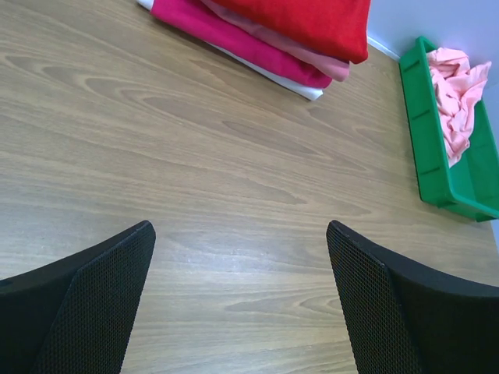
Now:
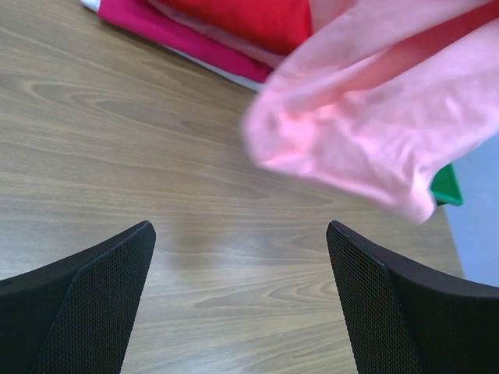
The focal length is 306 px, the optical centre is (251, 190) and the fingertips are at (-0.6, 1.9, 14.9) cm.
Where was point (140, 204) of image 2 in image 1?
[178, 201]
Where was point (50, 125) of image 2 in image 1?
[99, 118]
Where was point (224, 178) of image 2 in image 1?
[262, 180]
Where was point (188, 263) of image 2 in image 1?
[221, 265]
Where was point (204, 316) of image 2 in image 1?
[234, 320]
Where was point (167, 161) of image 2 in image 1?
[207, 160]
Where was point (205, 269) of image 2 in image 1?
[238, 272]
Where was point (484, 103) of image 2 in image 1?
out of view
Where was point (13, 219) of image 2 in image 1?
[60, 207]
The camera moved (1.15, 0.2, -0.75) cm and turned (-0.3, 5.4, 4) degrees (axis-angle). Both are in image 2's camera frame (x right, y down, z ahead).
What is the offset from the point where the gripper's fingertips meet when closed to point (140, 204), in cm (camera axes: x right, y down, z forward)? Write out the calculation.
Match in image 1: (178, 201)
Lens distortion: small
Without the rotation = (178, 201) rotated by (0.3, -5.4, -4) degrees = (148, 206)
Shift in x = 148 - 140 = 8 px, too small to triangulate
Depth by eye: about 31.6 cm
Right of the camera = (x - centre x) * depth / focal length = (140 - 251) * 31.6 / 306 = -11.5 cm
Down from the camera = (y - centre y) * depth / focal length = (204 - 190) * 31.6 / 306 = 1.4 cm
Offset = (right, down, depth) - fingertips = (-11.5, 1.4, 31.6) - (-0.6, 1.9, 14.9) = (-10.9, -0.5, 16.7) cm
Between the fingers? no
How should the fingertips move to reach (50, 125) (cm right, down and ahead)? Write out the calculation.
Match in image 1: (99, 118)
Lens distortion: small
Without the rotation = (99, 118) rotated by (0.3, -5.4, -4) degrees = (56, 125)
Shift in x = 56 - 50 = 6 px, too small to triangulate
Depth by eye: about 28.9 cm
Right of the camera: about -19.3 cm
Down from the camera: about -6.3 cm
Offset = (right, down, depth) - fingertips = (-19.3, -6.3, 28.9) - (-0.6, 1.9, 14.9) = (-18.7, -8.2, 14.0) cm
Between the fingers? no
